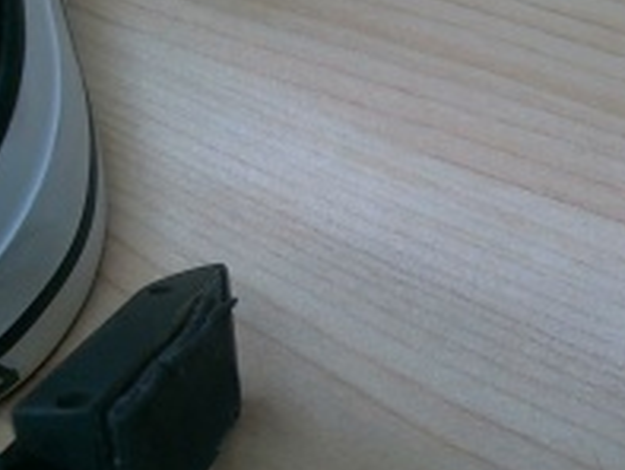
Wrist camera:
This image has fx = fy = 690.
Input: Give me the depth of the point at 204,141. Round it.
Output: 14 centimeters
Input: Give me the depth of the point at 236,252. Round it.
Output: 12 centimeters
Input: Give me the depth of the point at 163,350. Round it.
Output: 8 centimeters
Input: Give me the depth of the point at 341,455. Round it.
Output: 10 centimeters
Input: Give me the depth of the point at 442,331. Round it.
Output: 11 centimeters
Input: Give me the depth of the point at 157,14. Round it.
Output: 16 centimeters
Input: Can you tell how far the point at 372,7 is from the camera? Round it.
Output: 15 centimeters
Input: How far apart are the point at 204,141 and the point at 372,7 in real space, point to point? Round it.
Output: 5 centimeters
